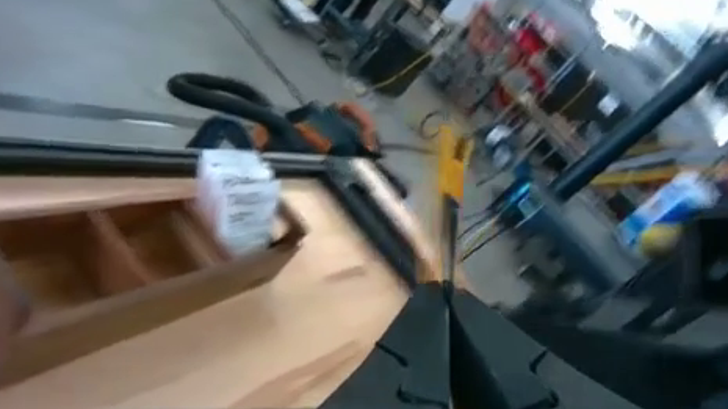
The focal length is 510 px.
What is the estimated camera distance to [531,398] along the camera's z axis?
0.197ft

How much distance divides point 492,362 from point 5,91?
2.117 meters

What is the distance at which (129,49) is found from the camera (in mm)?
2513

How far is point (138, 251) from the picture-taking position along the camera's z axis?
1.271 feet

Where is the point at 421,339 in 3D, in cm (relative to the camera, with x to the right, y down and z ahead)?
(0.9, 2.1, 7.8)

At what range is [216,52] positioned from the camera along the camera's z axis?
3128mm

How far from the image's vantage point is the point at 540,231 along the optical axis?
36.30 inches

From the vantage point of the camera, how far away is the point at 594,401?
0.058 metres

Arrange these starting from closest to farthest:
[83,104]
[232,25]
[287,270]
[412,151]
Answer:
1. [287,270]
2. [83,104]
3. [232,25]
4. [412,151]

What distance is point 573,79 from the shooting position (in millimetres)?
4614

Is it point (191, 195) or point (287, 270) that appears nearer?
point (191, 195)

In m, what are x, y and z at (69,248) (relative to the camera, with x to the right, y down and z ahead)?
(-0.188, 0.028, 0.338)

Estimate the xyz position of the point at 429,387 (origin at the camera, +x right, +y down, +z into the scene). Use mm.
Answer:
(8, 23, 63)

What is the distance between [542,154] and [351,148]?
3550 millimetres

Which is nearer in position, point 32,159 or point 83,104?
point 32,159

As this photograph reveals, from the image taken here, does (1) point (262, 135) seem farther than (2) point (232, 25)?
No

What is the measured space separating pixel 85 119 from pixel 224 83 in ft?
1.684

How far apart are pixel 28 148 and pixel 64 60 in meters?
2.050

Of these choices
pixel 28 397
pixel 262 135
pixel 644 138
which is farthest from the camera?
pixel 262 135

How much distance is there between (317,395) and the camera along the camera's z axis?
40.6 cm

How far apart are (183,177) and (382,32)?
434.4 cm

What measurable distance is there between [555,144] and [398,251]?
446.0cm

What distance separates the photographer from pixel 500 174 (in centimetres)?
494.0
